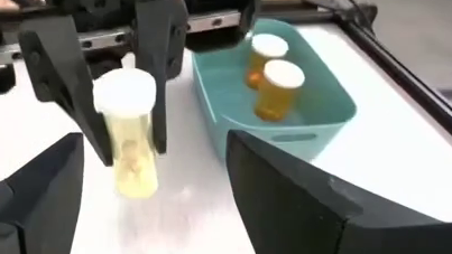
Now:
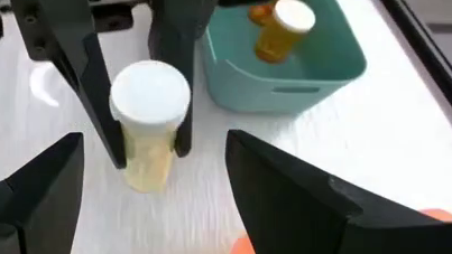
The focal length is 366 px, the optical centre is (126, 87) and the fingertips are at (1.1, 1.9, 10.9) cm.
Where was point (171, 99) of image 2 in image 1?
[142, 93]
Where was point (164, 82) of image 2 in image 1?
[137, 83]
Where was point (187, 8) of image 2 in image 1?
[156, 38]
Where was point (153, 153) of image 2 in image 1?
[135, 151]
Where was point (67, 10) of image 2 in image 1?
[62, 45]
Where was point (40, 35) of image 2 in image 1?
[44, 73]
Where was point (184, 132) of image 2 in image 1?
[159, 122]
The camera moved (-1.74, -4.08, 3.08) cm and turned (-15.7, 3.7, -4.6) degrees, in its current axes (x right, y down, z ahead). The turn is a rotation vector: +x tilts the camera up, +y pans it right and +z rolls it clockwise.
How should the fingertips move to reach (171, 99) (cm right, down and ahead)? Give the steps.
Same point in image 1: (142, 93)
Lens distortion: small
Without the rotation = (142, 93) rotated by (15.7, -3.7, 4.6) degrees = (122, -9)
Shift in y = -9 - 99 = -108 px
Pixels from centre = -9 - 87 = -96 px
Depth = (focal length · move down - pixels from centre · move ahead) / shift = (366 · (-4.08) - (-96) · 3.08) / (-108) = (-1493.28 - (-295.68)) / (-108) = -1197.6 / (-108) = 11.1 cm
Right of the camera = (x - centre x) · depth / focal length = (171 - 126) · 11.1 / 366 = 1.4 cm
Down from the camera = (y - centre y) · depth / focal length = (99 - 87) · 11.1 / 366 = 0.4 cm
Offset = (right, down, depth) - fingertips = (1.4, 0.4, 11.1) - (1.1, 1.9, 10.9) = (0.3, -1.5, 0.2) cm
Between the fingers? maybe
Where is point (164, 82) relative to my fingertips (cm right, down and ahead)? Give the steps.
Same point in image 1: (137, 83)
Lens distortion: small
Without the rotation = (137, 83) rotated by (15.7, -3.7, 4.6) degrees = (118, -20)
Shift in y = -20 - 82 = -102 px
Pixels from centre = -20 - 87 = -107 px
Depth = (focal length · move down - pixels from centre · move ahead) / shift = (366 · (-4.08) - (-107) · 3.08) / (-102) = (-1493.28 - (-329.56)) / (-102) = -1163.72 / (-102) = 11.4 cm
Right of the camera = (x - centre x) · depth / focal length = (164 - 126) · 11.4 / 366 = 1.2 cm
Down from the camera = (y - centre y) · depth / focal length = (82 - 87) · 11.4 / 366 = -0.2 cm
Offset = (right, down, depth) - fingertips = (1.2, -0.2, 11.4) - (1.1, 1.9, 10.9) = (0.1, -2.1, 0.5) cm
Between the fingers? maybe
